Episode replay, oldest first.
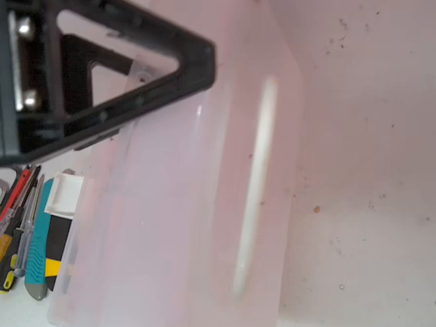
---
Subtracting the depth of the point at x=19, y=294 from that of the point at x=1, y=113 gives -0.30 meters.
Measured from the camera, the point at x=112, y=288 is 0.12 meters away.
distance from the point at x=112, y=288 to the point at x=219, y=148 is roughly 0.07 meters
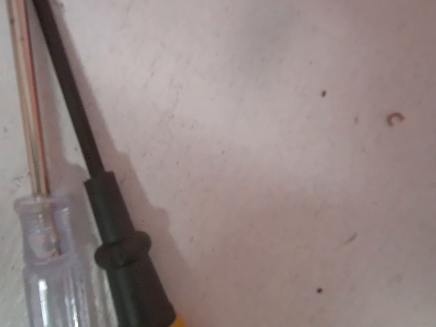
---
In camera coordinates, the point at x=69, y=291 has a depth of 0.09 meters.
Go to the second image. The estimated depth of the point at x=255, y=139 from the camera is 0.10 meters.
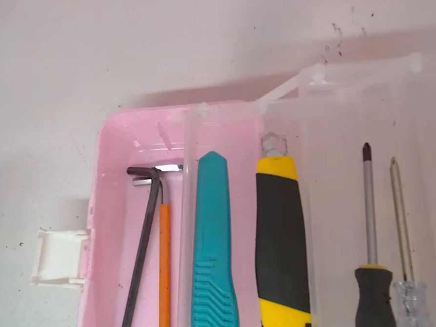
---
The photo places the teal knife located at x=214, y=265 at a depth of 0.24 meters.
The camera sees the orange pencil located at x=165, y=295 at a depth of 0.31 meters.
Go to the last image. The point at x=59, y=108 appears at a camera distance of 0.41 meters.
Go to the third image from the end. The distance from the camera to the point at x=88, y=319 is 0.12 meters.
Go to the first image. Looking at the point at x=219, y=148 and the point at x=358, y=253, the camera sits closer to the point at x=219, y=148.
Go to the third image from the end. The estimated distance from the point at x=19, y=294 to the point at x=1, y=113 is 0.41 meters.
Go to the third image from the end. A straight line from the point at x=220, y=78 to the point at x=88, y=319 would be 0.11 meters long.
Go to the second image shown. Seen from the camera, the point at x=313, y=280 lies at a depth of 0.10 meters.
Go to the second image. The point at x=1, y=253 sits 0.09 meters from the camera.
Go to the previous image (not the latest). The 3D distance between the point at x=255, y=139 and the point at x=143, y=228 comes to 0.04 meters.
